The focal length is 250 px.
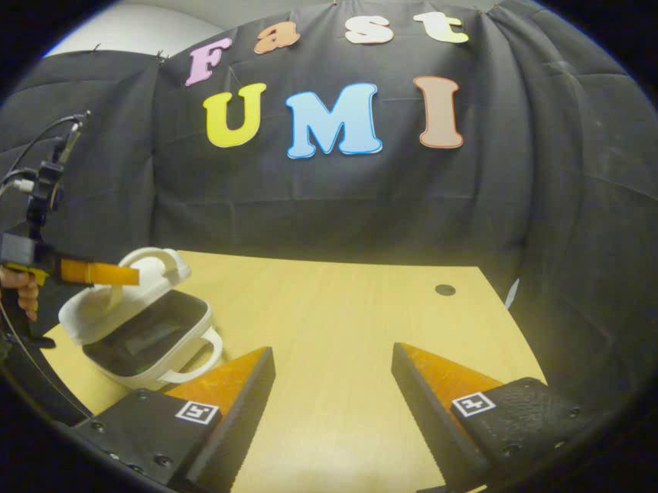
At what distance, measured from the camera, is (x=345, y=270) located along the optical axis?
765mm

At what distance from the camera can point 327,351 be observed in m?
0.443

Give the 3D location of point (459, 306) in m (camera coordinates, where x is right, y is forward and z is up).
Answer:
(0.329, 0.536, -0.172)

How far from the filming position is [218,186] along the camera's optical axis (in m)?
1.004

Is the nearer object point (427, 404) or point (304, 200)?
point (427, 404)

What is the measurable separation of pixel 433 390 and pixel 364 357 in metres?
0.375

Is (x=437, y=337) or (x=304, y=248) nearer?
(x=437, y=337)

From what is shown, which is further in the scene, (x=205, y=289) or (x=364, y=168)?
(x=364, y=168)

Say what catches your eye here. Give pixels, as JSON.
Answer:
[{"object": "suitcase", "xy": [156, 351]}, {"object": "lid", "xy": [125, 298]}]

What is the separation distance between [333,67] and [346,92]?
161mm

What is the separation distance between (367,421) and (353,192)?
0.795m

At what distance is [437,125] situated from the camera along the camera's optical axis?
704 mm

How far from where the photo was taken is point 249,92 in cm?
84.1

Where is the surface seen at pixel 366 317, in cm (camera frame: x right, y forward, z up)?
(8.8, 53.8, -18.7)

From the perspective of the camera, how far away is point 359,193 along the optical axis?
2.836ft

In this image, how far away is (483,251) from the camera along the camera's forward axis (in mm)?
794

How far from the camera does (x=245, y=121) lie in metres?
0.887

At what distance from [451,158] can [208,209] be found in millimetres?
1065
